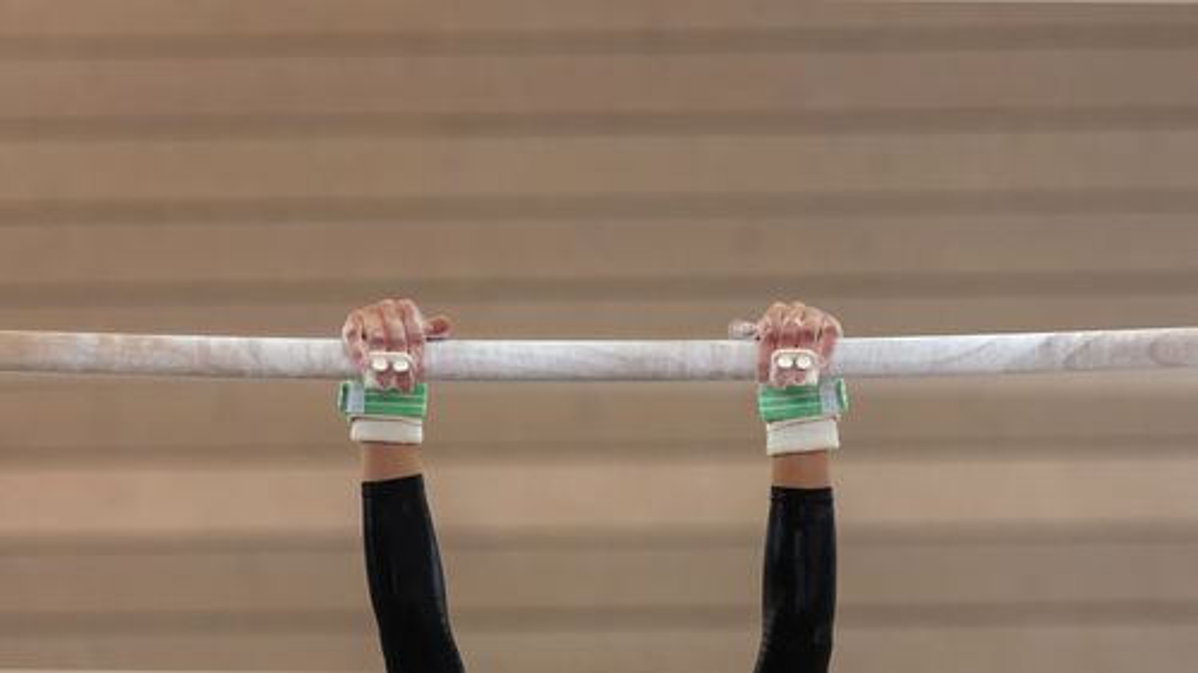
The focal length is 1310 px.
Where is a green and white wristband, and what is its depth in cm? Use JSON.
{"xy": [384, 413], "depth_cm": 126.4}
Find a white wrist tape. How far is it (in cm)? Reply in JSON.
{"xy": [801, 434], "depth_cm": 126.4}
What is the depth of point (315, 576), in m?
1.710
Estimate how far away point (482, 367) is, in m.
1.249
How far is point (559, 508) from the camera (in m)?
1.707
